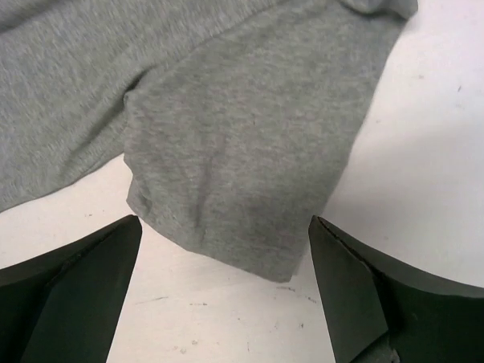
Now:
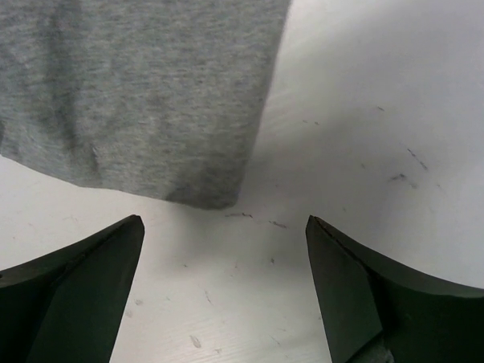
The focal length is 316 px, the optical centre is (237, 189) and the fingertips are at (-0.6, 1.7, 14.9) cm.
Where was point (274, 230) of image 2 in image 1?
[307, 303]
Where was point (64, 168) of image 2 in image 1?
[185, 237]
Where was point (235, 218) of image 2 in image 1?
[283, 290]
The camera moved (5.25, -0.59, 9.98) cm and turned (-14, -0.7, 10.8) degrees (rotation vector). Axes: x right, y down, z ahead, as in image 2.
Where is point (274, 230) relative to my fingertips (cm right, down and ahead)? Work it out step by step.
Same point in image 1: (307, 303)
Lens distortion: small
Corrected for the turn = (307, 303) rotated by (14, 0.7, -10.8) degrees = (320, 207)
Parallax in x = 320 − 274 = 46 px
Pixels from centre = 320 − 237 = 83 px
Depth = (focal length × move right − pixels from centre × move ahead) / parallax = (316 × 5.25 − 83 × 9.98) / 46 = (1659 − 828.34) / 46 = 830.66 / 46 = 18.1 cm
Right of the camera = (x − centre x) × depth / focal length = (274 − 237) × 18.1 / 316 = 2.1 cm
Down from the camera = (y − centre y) × depth / focal length = (230 − 189) × 18.1 / 316 = 2.3 cm
Offset = (right, down, depth) − fingertips = (2.1, 2.3, 18.1) − (-0.6, 1.7, 14.9) = (2.7, 0.6, 3.2) cm
Is that point where the fingertips would close? no
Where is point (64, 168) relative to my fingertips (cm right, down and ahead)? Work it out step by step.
Same point in image 1: (185, 237)
Lens distortion: small
Corrected for the turn = (185, 237) rotated by (14, 0.7, -10.8) degrees = (192, 168)
Parallax in x = 192 − 64 = 128 px
Pixels from centre = 192 − 237 = -45 px
Depth = (focal length × move right − pixels from centre × move ahead) / parallax = (316 × 5.25 − (-45) × 9.98) / 128 = (1659 − (-449.1)) / 128 = 2108.1 / 128 = 16.5 cm
Right of the camera ≈ -9.2 cm
Down from the camera ≈ -1.1 cm
Offset = (right, down, depth) − fingertips = (-9.2, -1.1, 16.5) − (-0.6, 1.7, 14.9) = (-8.6, -2.8, 1.6) cm
Is that point where the fingertips would close? no
